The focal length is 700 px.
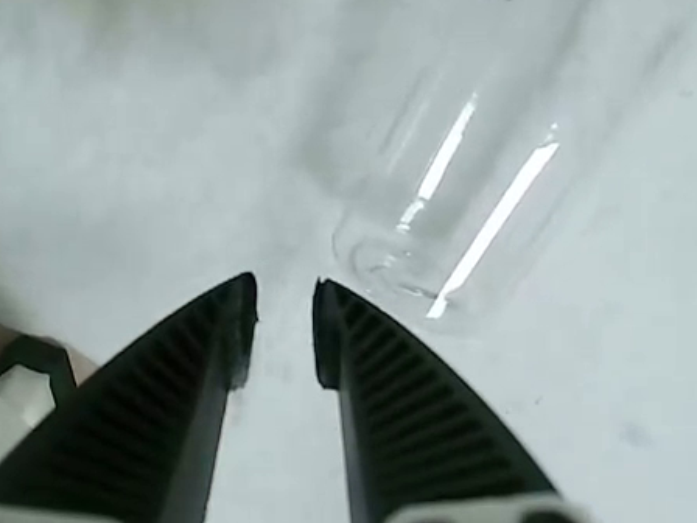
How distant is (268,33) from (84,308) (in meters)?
0.093

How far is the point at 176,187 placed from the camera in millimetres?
179

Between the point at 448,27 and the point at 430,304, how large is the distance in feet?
0.250

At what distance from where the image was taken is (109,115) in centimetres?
16.9

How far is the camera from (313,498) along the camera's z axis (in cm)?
23.6

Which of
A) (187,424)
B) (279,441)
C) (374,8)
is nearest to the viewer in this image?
(187,424)

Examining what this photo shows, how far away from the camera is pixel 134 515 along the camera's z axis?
0.269ft

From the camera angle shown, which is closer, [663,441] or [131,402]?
[131,402]

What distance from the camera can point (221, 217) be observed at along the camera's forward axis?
0.184 meters

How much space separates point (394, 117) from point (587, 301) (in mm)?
78

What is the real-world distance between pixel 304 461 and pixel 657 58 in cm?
15.4

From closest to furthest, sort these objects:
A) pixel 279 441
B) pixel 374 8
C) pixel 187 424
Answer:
pixel 187 424, pixel 374 8, pixel 279 441

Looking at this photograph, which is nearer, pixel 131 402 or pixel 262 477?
pixel 131 402

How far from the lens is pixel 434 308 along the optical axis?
0.201 meters

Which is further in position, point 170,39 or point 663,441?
point 663,441

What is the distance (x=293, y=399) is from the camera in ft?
0.703

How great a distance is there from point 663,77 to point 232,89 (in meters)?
0.105

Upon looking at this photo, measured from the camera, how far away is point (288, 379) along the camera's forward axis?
0.691ft

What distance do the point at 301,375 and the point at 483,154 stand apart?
3.31 inches

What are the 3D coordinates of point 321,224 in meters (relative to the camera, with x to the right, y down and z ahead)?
(-0.007, -0.010, 0.186)

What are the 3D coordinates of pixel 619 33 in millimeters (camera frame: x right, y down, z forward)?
(64, -54, 167)

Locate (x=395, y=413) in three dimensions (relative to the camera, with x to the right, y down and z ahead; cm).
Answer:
(0.7, 2.2, 10.2)

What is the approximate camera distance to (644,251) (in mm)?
196
